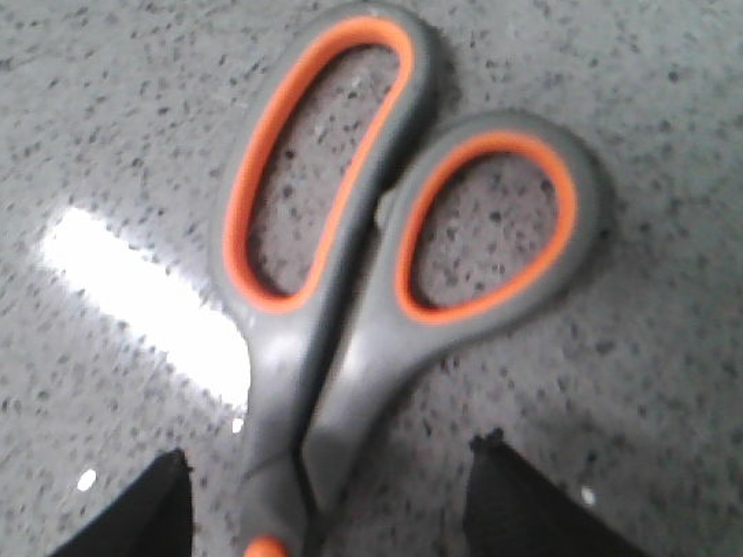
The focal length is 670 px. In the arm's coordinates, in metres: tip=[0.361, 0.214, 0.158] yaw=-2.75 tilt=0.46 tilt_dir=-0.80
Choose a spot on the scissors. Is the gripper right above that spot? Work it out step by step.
Scissors: at (324, 379)
Going straight down, the gripper lands at: (360, 470)
Error right in the image ≈ -0.007 m
Error up in the image ≈ 0.019 m
Image right, in the arm's axes = (cos(yaw), sin(yaw)) = (cos(-2.75), sin(-2.75)) = (-0.924, -0.382)
Image up, in the arm's axes = (-sin(yaw), cos(yaw)) = (0.382, -0.924)
Move = error right * image right + error up * image up = -0.007 * (-0.924, -0.382) + 0.019 * (0.382, -0.924) = (0.014, -0.015) m
New position = tip + move = (0.361, 0.214) + (0.014, -0.015) = (0.375, 0.199) m
Distance to move = sqrt(0.014^2 + (-0.015)^2) = 0.021 m
Lined up (within 0.02 m)? 0.021 >= 0.02, so no
